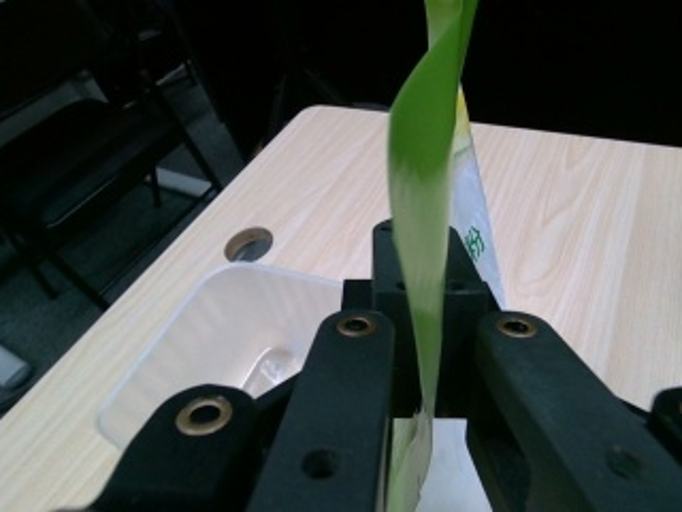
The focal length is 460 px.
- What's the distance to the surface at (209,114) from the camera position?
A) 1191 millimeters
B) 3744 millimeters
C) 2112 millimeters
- C)
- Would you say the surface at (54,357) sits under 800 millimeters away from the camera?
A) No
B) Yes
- A)
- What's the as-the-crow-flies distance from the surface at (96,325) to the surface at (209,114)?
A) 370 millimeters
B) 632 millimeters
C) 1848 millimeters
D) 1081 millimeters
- C)
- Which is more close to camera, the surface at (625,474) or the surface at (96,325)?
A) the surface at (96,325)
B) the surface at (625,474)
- B)
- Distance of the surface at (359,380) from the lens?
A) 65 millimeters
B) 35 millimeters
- A)
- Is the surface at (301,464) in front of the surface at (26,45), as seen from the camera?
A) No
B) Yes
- B)
